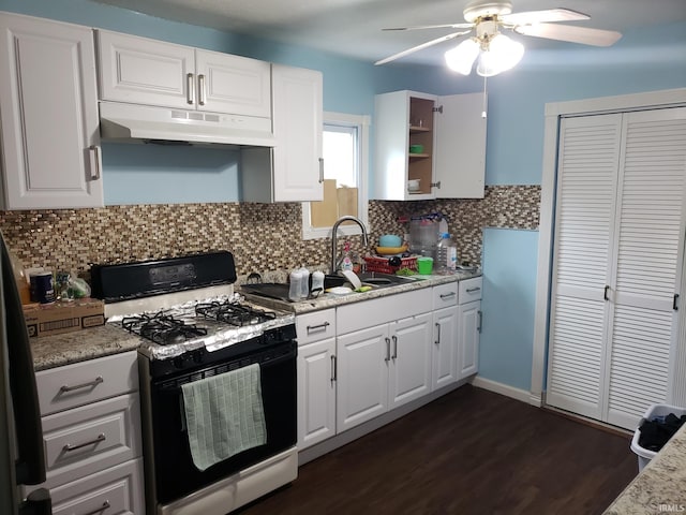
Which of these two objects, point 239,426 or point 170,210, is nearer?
point 239,426

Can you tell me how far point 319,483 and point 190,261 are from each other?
4.46ft

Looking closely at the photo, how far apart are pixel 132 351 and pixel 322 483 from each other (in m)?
1.27

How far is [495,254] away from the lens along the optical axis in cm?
386

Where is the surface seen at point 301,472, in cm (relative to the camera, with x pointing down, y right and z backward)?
(117, -23, -285)

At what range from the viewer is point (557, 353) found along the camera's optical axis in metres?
3.61

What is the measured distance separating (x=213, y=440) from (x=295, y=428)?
1.71ft

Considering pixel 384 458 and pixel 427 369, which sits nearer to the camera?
pixel 384 458

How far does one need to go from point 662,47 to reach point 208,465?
10.6ft

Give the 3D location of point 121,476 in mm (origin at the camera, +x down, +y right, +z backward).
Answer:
(894, -903, -2135)

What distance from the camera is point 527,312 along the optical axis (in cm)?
373

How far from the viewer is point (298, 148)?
118 inches

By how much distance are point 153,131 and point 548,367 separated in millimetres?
2967

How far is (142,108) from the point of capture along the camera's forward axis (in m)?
2.35

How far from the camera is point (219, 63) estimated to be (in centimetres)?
258

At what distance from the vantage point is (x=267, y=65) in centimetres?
278

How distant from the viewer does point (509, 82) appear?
12.0 ft

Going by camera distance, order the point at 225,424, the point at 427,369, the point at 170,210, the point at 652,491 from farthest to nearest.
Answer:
the point at 427,369, the point at 170,210, the point at 225,424, the point at 652,491

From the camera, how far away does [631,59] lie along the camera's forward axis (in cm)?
308

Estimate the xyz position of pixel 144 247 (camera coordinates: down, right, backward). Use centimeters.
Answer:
(-5, -103, -270)

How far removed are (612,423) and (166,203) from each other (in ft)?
10.0

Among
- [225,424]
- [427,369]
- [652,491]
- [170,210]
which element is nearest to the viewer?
[652,491]

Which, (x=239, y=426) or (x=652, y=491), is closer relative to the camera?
(x=652, y=491)
